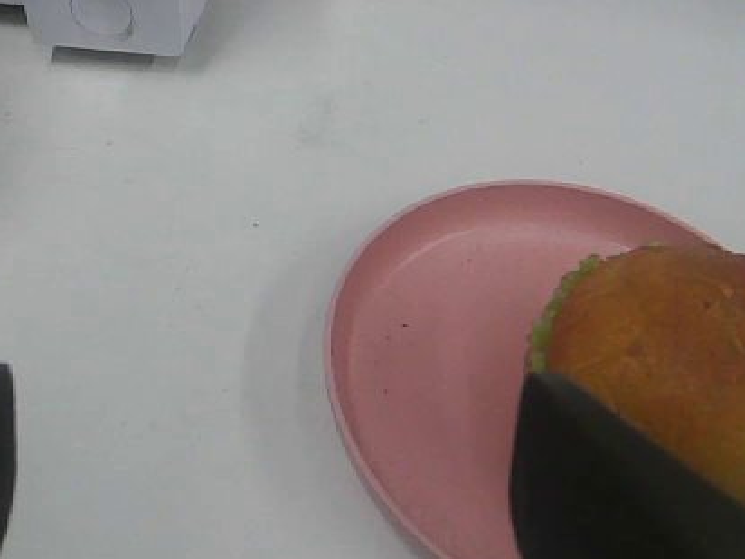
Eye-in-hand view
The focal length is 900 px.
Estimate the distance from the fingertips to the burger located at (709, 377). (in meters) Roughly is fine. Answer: ~0.21 meters
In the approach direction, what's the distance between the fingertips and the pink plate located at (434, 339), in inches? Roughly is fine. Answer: ~10 inches
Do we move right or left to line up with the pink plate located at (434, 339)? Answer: right
